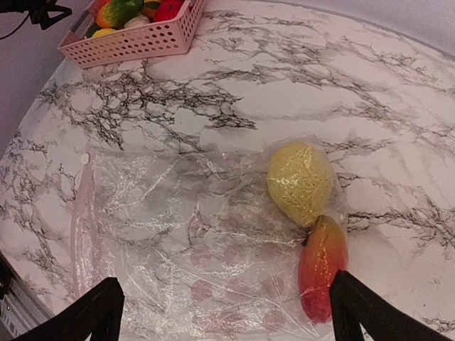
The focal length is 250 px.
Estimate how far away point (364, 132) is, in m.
0.297
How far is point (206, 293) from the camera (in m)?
0.258
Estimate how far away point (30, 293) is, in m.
0.289
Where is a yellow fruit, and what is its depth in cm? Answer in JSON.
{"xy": [299, 175], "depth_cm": 22.3}
